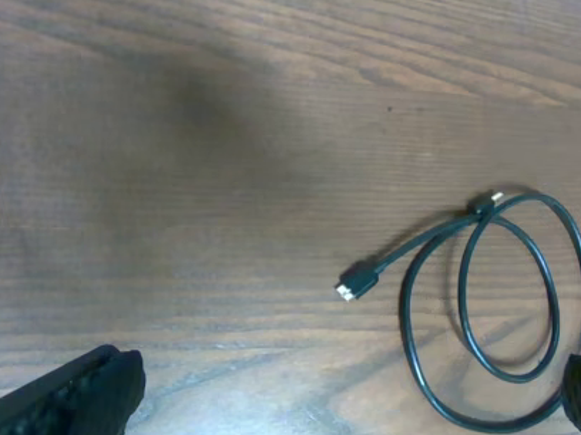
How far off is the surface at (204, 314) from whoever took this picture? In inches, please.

Approximately 11 in.

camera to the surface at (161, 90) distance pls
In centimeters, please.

Approximately 29 cm.

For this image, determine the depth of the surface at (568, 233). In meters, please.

Approximately 0.36 m.

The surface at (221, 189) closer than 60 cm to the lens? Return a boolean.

True

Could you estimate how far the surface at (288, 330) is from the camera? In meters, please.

Approximately 0.28 m.

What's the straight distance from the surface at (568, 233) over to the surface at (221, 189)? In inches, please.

Approximately 11 in.

